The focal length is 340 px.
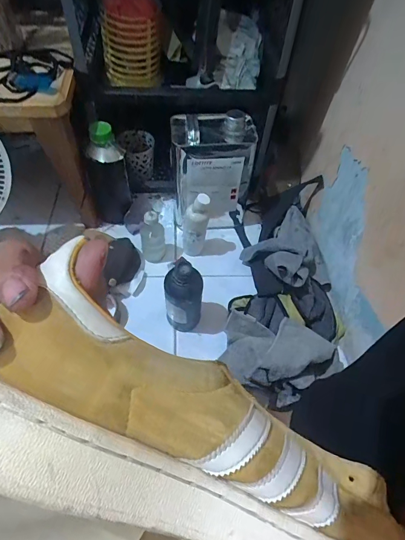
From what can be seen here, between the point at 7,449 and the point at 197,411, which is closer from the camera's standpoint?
the point at 7,449

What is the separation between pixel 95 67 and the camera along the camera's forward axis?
26.93 inches

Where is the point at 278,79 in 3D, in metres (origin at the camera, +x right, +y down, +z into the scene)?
(0.157, -0.392, 0.698)

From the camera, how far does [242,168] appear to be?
26.80 inches

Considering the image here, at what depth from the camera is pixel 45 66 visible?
60.2cm

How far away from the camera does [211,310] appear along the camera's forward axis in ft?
2.31

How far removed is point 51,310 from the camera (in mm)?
139

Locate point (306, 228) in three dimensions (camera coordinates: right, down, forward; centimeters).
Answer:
(23.3, -9.3, 76.4)

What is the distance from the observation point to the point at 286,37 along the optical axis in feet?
1.84

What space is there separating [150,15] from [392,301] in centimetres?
64.3

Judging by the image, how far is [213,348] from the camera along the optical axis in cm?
66.5

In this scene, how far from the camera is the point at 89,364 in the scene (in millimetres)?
135

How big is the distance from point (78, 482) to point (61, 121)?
59.0 cm

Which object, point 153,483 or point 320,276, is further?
point 320,276

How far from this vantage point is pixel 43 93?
553mm

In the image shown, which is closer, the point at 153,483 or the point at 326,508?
the point at 153,483

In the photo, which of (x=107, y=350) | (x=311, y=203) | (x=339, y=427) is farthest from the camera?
(x=311, y=203)

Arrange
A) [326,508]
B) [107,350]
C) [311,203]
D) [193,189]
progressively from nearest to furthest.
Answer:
[107,350], [326,508], [193,189], [311,203]

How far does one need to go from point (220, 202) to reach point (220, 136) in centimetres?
14.3

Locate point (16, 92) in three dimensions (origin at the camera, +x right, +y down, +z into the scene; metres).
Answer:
(-0.305, -0.292, 0.556)

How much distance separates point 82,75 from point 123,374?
64.5 cm

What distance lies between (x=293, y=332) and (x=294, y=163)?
548mm

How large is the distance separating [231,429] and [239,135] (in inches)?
23.75
